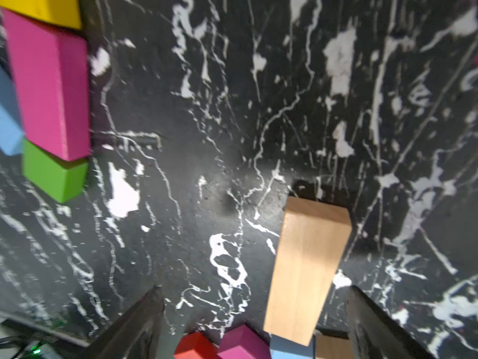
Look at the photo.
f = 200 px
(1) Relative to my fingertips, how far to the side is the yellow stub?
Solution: 86 mm to the left.
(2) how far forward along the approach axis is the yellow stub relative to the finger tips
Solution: 42 mm.
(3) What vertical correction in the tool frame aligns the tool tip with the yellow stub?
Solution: 110 mm up.
